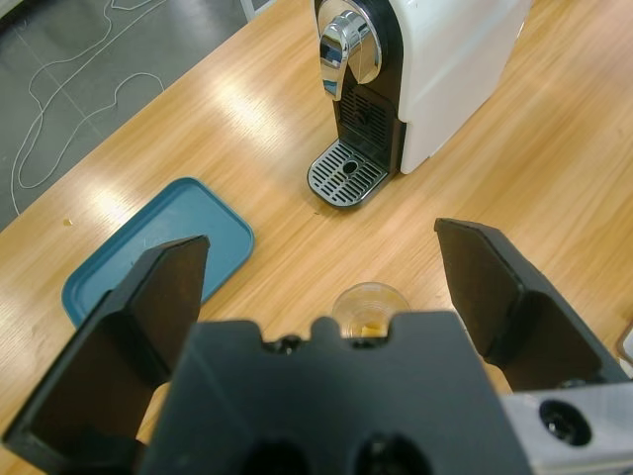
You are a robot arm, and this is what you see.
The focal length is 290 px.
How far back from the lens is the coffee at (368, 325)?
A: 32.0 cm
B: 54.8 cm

A: 32.0 cm

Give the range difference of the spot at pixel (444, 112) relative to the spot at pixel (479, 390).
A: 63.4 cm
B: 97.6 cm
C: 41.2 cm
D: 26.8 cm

D: 26.8 cm

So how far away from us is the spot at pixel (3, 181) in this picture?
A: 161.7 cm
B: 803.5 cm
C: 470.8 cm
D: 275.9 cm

A: 161.7 cm

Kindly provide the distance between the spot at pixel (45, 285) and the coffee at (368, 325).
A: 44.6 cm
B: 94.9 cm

A: 44.6 cm

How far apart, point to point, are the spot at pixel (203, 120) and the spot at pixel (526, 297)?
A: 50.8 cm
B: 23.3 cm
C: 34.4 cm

A: 50.8 cm

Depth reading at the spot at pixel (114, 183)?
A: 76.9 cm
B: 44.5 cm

B: 44.5 cm

